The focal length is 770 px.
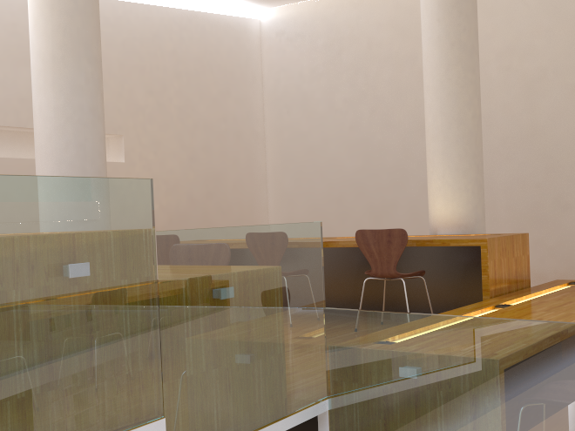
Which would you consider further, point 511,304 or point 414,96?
point 414,96

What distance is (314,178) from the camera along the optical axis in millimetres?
8734

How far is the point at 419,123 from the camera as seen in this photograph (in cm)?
797

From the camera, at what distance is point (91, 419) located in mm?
2180

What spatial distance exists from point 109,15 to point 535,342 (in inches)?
223

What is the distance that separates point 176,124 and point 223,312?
5.41 m

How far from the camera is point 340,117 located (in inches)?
336

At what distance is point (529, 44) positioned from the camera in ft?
24.0

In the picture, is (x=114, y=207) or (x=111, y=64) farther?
(x=111, y=64)

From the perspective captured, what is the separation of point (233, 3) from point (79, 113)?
463 cm

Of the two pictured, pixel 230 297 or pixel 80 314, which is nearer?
pixel 80 314

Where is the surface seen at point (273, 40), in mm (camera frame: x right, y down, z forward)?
(-170, -2036, 9030)

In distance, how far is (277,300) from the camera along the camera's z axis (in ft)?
10.00

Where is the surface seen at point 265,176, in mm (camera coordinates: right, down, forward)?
(-263, -461, 9102)

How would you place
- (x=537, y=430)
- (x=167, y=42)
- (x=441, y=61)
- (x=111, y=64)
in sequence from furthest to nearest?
1. (x=167, y=42)
2. (x=111, y=64)
3. (x=441, y=61)
4. (x=537, y=430)

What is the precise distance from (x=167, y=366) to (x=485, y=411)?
3.99ft

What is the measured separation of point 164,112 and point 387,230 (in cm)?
348

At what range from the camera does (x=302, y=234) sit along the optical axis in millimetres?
3232

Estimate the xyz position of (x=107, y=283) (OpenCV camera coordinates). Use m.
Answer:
(-0.53, 0.20, 2.26)

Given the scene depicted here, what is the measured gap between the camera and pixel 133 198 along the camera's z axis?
2368 mm

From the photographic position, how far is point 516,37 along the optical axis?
24.2 ft

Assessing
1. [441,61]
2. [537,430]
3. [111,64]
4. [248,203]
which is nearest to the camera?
[537,430]

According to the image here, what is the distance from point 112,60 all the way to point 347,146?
8.87ft
